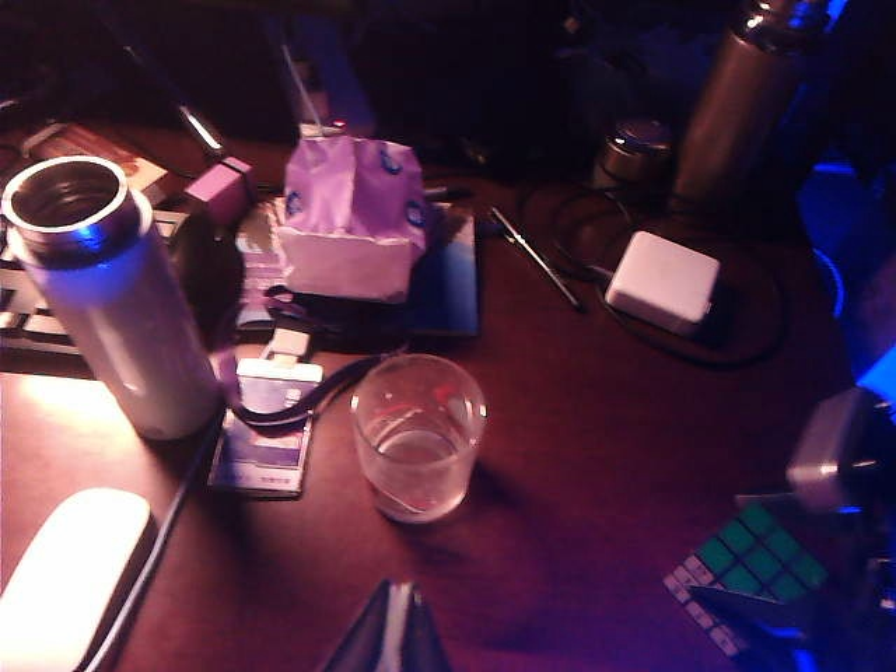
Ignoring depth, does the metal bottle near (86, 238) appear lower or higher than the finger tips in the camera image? higher
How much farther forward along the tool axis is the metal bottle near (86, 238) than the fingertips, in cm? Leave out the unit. 22.0
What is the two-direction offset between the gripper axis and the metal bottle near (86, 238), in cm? left 16.9 / down 2.6
